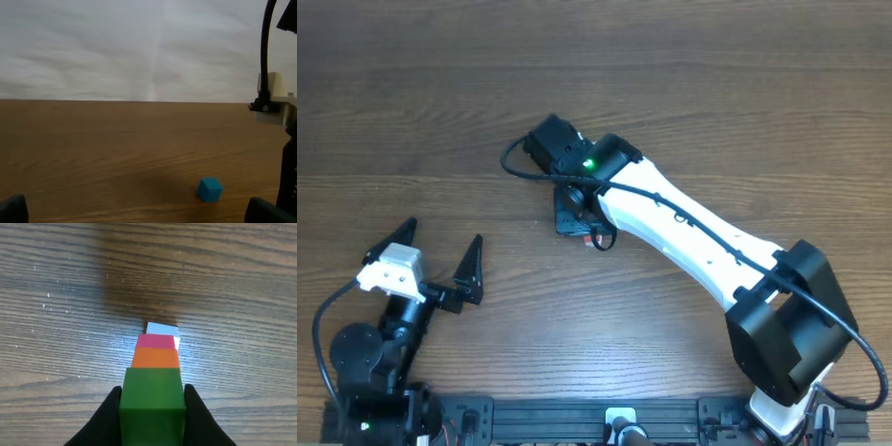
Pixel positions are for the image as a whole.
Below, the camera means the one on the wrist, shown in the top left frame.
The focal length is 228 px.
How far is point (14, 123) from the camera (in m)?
0.485
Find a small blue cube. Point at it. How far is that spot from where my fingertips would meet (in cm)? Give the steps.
Where the fingertips would meet: pixel (134, 210), depth: about 9.6 cm
Small blue cube: pixel (210, 189), depth: about 34.8 cm
Forward = object depth - fingertip depth = 34.8 - 9.6 = 25.2 cm
Right of the fingertips: about 11.8 cm
Down from the fingertips: about 6.1 cm
Straight-line distance = sqrt(forward^2 + right^2 + down^2) = sqrt(25.2^2 + 11.8^2 + 6.1^2) = 28.5 cm
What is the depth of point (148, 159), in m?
0.438
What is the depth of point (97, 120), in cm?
54.5
